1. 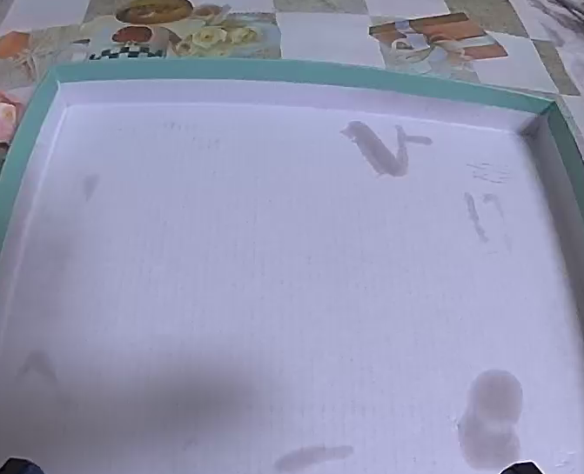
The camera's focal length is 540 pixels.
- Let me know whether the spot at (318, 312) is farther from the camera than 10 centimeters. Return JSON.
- {"result": true}
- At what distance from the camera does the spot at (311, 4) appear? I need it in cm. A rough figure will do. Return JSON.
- {"result_cm": 36}
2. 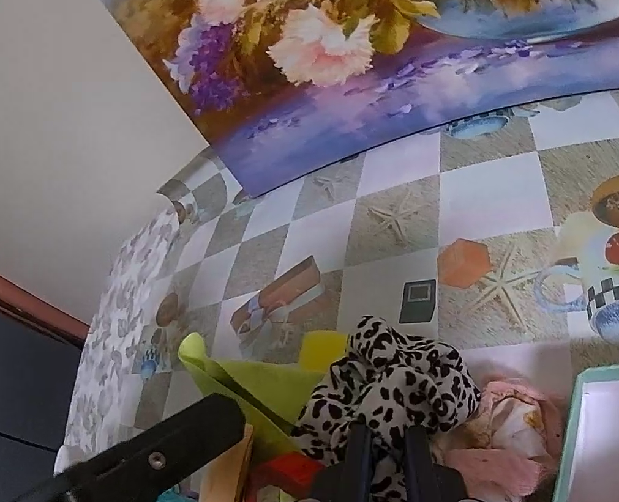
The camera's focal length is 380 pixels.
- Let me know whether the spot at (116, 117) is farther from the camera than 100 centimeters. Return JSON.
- {"result": false}
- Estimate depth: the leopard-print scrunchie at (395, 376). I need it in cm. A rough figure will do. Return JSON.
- {"result_cm": 12}
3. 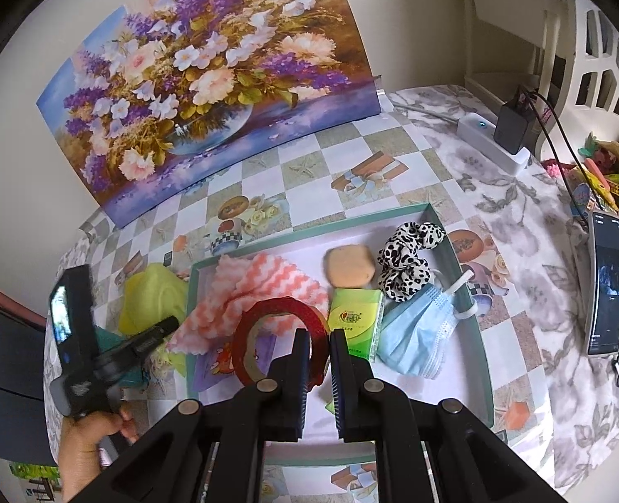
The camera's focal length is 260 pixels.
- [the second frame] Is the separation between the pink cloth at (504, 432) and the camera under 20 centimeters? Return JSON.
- {"result": true}
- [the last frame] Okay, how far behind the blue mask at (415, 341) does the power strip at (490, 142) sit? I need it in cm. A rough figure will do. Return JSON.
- {"result_cm": 7}
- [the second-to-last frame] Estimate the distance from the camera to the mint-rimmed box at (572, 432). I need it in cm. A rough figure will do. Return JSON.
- {"result_cm": 10}
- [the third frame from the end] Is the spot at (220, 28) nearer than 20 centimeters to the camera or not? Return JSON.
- {"result": false}
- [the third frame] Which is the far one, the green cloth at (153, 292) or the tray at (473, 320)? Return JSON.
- {"result": "green cloth"}
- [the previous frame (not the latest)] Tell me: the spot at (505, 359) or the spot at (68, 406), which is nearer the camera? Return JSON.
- {"result": "spot at (505, 359)"}
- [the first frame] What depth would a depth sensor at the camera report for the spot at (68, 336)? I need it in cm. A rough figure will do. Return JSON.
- {"result_cm": 21}
